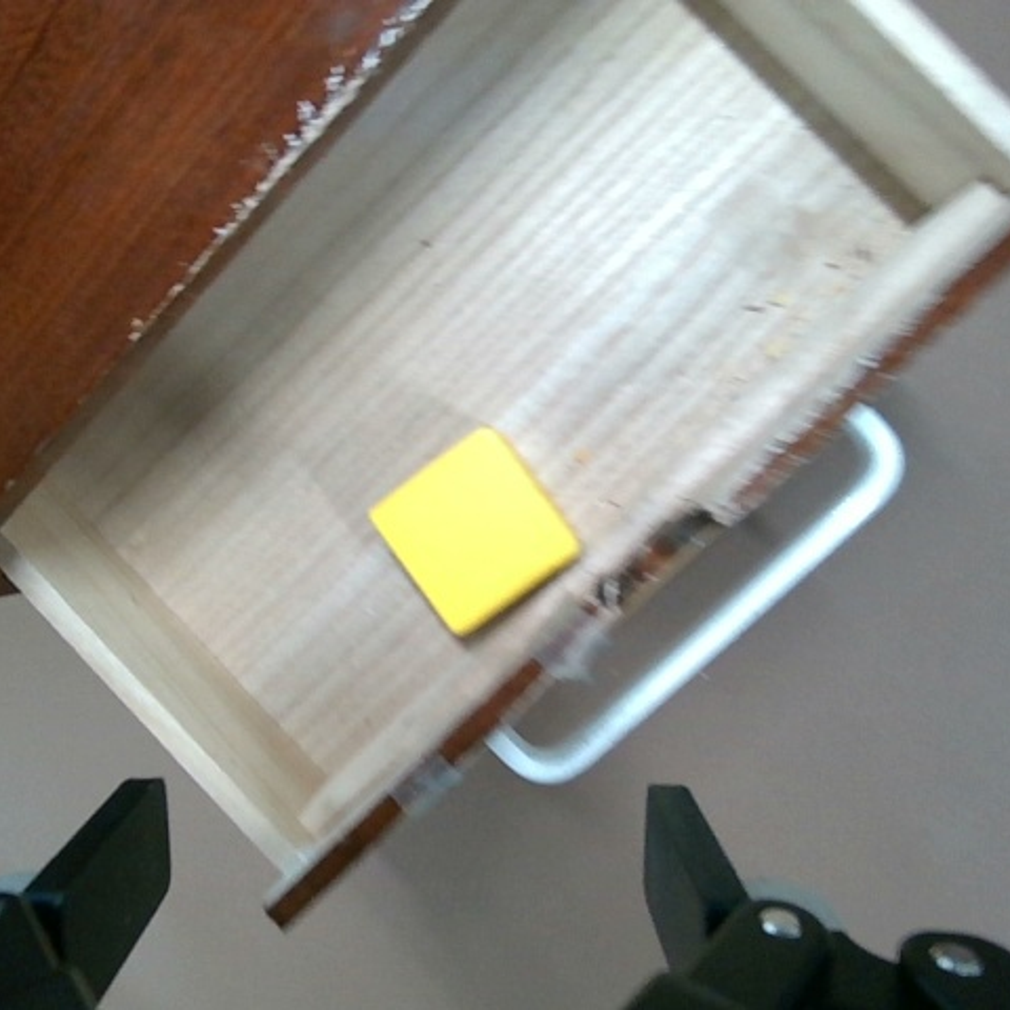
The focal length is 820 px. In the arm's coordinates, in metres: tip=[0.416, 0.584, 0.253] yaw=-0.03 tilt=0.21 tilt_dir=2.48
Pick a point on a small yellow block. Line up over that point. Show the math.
Small yellow block: at (474, 527)
Spot straight below the gripper: (474, 712)
Offset right in the picture ≈ -0.002 m
Offset up in the picture ≈ 0.055 m
Picture right, in the arm's axes = (cos(yaw), sin(yaw)) = (cos(-0.03), sin(-0.03)) = (1.000, -0.030)
Picture up, in the arm's axes = (-sin(yaw), cos(yaw)) = (0.030, 1.000)
Move = offset right × picture right + offset up × picture up = -0.002 × (1.000, -0.030) + 0.055 × (0.030, 1.000) = (0.000, 0.055) m
New position = tip + move = (0.416, 0.584) + (0.000, 0.055) = (0.416, 0.639) m
Length of the move = √(0.000² + 0.055²) = 0.055 m
Lined up before the move (within 0.02 m)? 0.055 ≥ 0.02, so no
